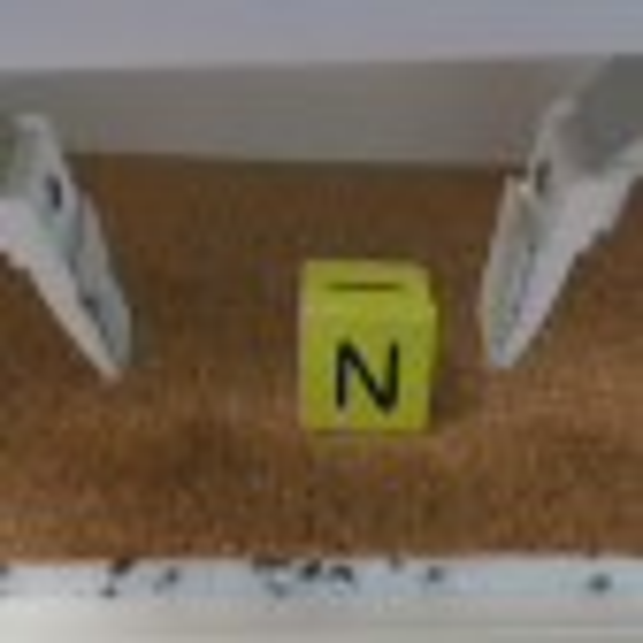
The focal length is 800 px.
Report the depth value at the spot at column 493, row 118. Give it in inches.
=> I'd estimate 17.5 in.
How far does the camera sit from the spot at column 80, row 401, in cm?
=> 22.3 cm or so.
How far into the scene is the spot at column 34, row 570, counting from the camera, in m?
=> Somewhere near 0.172 m.
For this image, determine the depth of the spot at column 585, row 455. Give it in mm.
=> Roughly 212 mm from the viewpoint.
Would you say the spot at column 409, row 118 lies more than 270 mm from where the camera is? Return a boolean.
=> true
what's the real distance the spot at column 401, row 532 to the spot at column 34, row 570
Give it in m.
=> It comes to 0.080 m.
